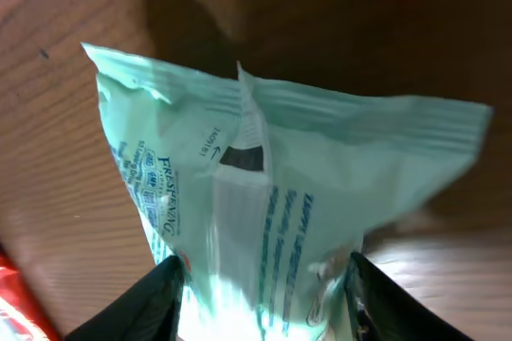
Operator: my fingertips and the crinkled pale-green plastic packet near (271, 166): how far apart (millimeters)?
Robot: Roughly 43 millimetres.
